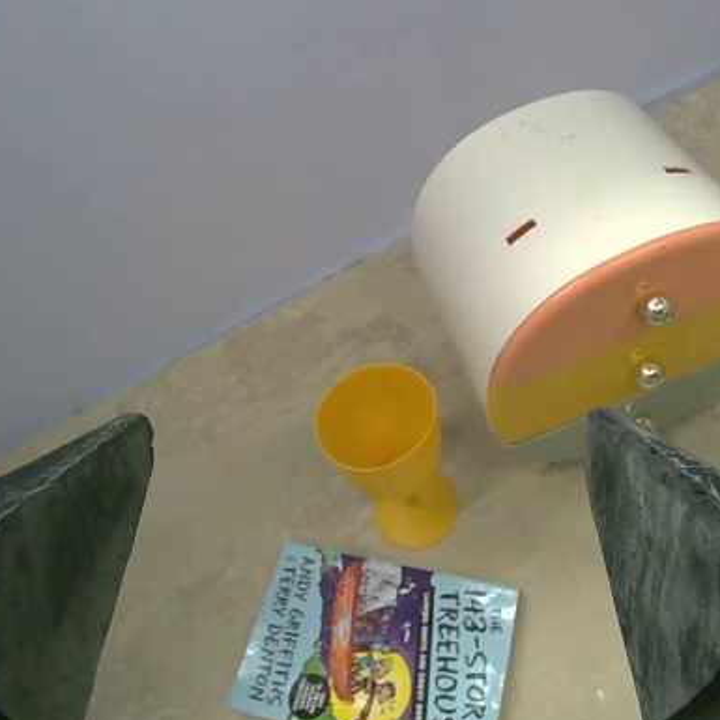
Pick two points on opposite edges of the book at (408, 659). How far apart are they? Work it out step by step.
Real size ≈ 19.7 cm
Endpoints: (252, 628), (503, 678)
Apparent size = √((503 - 252)² + (678 - 628)²) = 256 px
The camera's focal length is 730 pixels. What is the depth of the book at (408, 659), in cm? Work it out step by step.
Distance = focal length × real size / apparent size = 730 × 19.7 / 256 = 56.2 cm
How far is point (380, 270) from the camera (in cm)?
80.3
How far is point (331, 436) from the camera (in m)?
0.520
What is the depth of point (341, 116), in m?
0.700
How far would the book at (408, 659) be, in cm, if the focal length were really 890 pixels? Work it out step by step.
Distance = focal length × real size / apparent size = 890 × 19.7 / 256 = 68.5 cm
